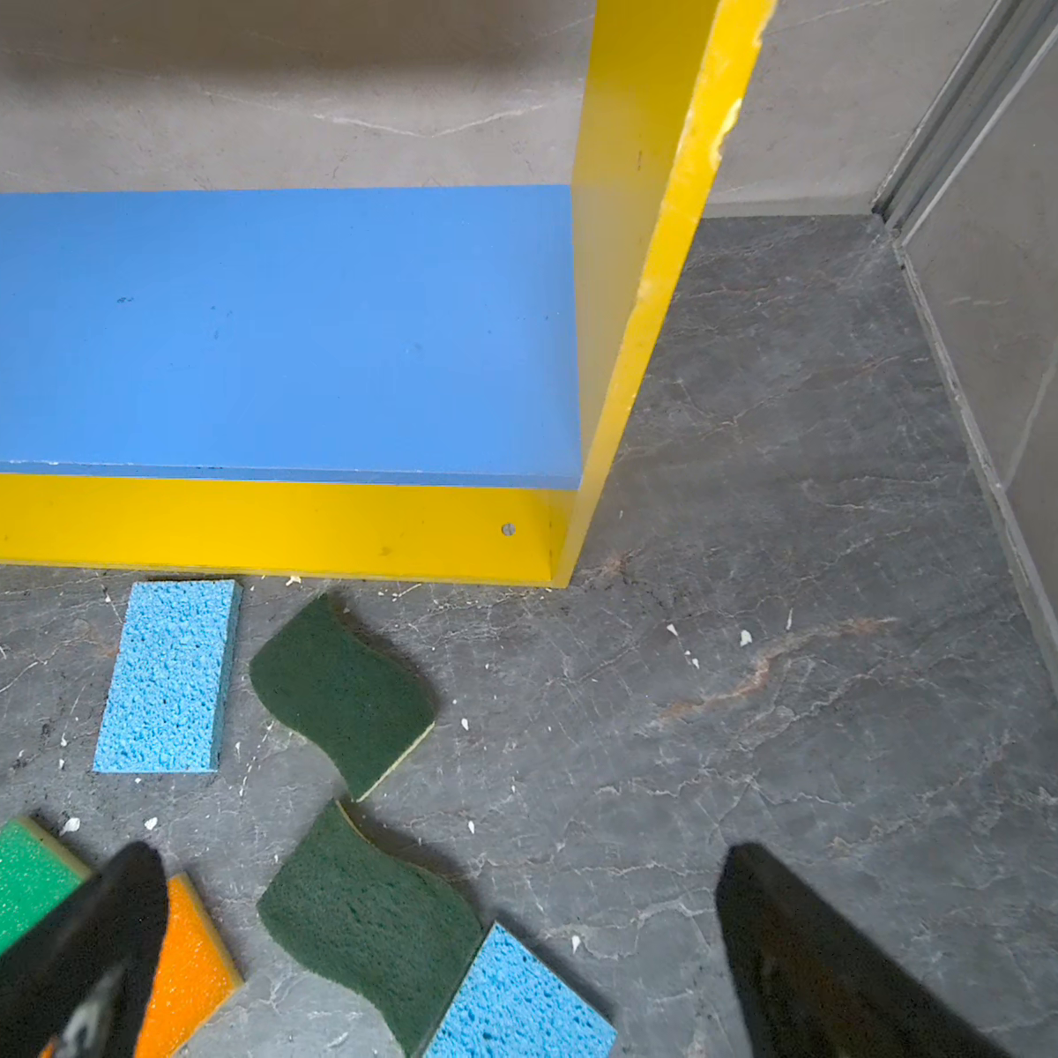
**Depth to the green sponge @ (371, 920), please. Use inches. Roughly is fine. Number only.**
13

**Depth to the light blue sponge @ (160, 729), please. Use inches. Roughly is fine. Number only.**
15

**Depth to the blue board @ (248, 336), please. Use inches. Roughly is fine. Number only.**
13

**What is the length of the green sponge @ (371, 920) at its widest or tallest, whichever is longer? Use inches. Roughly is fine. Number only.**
4

